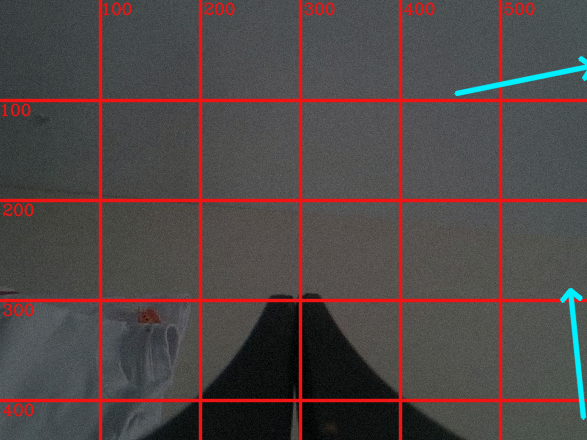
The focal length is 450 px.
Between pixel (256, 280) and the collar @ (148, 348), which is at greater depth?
Looks like pixel (256, 280).
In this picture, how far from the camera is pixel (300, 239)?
It's roughly 67.0 cm from the lens.
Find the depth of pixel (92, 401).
Depth: 37.6 cm.
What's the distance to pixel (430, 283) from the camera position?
57.9 cm or so.
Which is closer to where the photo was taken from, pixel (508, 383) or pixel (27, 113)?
Pixel (508, 383) is in front.
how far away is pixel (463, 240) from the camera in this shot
Maybe 68.4 cm.
